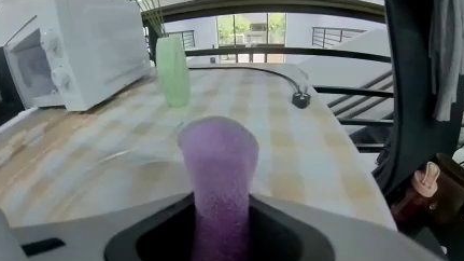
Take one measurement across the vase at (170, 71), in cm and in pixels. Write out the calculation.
Real size ≈ 5.2 cm
Edge pixels: (158, 74), (188, 69)
Apparent size = sqrt((188 - 158)^2 + (74 - 69)^2) = 30 px
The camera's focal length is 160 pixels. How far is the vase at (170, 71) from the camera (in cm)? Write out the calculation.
Distance = focal length * real size / apparent size = 160 * 5.2 / 30 = 27.7 cm
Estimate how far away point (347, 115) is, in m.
2.106
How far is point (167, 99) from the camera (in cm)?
29.3
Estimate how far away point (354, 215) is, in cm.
9.6
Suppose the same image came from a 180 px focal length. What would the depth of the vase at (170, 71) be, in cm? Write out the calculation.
Distance = focal length * real size / apparent size = 180 * 5.2 / 30 = 31.2 cm
